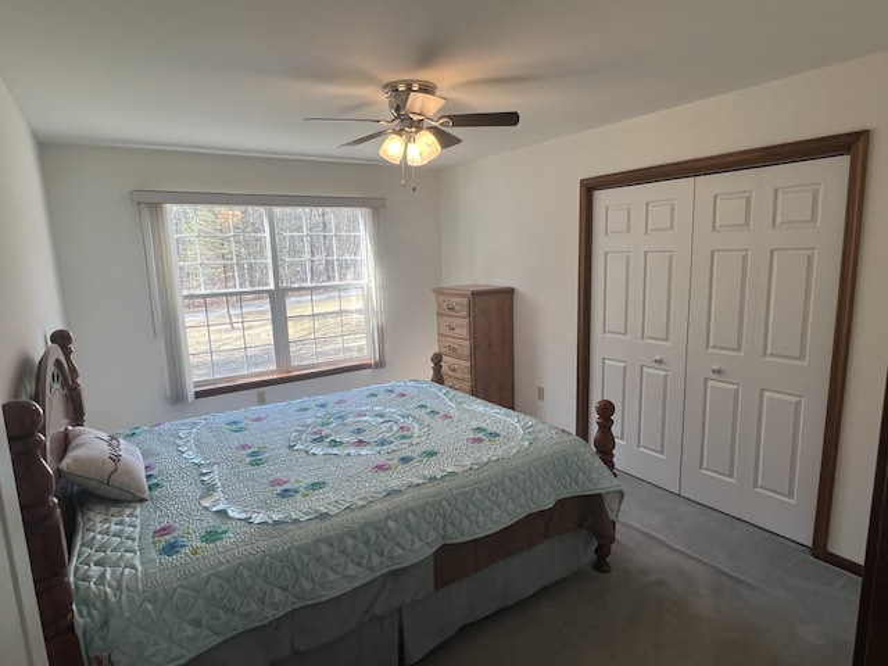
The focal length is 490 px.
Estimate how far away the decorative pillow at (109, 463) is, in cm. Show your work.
Endpoints: (58, 463), (148, 489)
Physical size ≈ 34.9 cm
Size in the image = √((148 − 58)² + (489 − 463)²) = 94 px
Depth = focal length × physical size ÷ size in the image = 490 × 34.9 ÷ 94 = 181.9 cm
